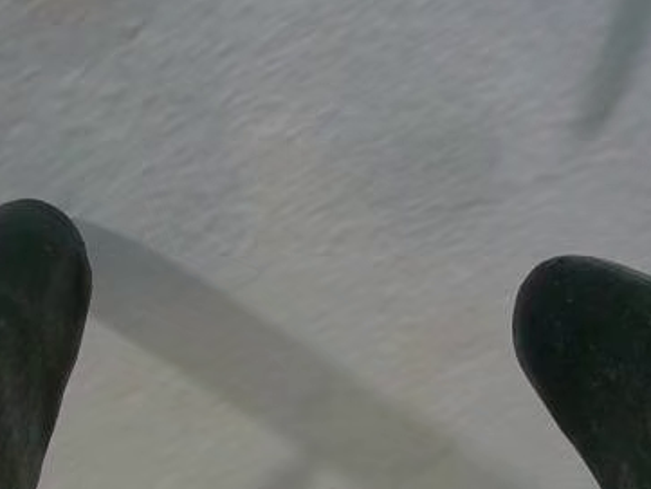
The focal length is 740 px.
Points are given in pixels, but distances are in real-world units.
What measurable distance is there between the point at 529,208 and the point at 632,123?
2.3 centimetres

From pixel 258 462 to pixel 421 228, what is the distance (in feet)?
0.245

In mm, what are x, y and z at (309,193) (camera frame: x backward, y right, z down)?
(-122, -3, -8)

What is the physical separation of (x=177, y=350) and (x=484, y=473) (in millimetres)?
104

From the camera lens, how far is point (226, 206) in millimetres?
118

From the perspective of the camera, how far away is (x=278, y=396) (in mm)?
158

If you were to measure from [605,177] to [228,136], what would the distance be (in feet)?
0.240

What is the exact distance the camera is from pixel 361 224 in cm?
13.0

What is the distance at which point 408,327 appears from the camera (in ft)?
0.507

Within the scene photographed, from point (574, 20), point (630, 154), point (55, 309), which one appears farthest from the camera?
point (630, 154)

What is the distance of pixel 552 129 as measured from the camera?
0.128 metres

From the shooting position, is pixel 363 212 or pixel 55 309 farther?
pixel 363 212

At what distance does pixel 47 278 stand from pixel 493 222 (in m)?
0.084

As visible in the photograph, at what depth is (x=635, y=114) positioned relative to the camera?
13.1cm

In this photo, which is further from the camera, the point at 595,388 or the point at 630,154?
the point at 630,154

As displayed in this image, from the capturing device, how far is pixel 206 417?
0.156m

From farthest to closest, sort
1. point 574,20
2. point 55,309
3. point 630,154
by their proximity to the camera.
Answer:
point 630,154 → point 574,20 → point 55,309

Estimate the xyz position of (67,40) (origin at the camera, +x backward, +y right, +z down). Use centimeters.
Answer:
(-9.0, -3.3, -2.6)

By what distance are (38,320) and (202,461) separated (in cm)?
9.6

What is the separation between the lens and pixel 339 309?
5.68 inches

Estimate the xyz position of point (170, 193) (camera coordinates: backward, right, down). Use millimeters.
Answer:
(-112, -24, -8)

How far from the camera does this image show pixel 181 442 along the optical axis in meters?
0.160

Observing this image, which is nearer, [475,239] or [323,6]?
[323,6]
